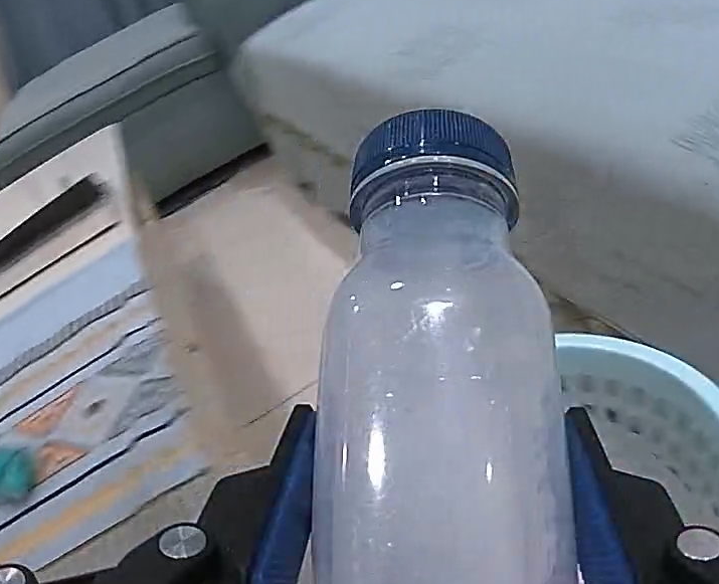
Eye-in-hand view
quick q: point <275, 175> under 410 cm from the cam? yes
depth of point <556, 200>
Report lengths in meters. 0.560 m
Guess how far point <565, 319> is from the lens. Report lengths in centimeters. 66.2 cm
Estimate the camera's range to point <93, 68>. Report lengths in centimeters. 165.4 cm
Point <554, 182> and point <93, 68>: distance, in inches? 62.6 in
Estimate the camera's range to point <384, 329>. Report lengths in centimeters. 11.6 cm
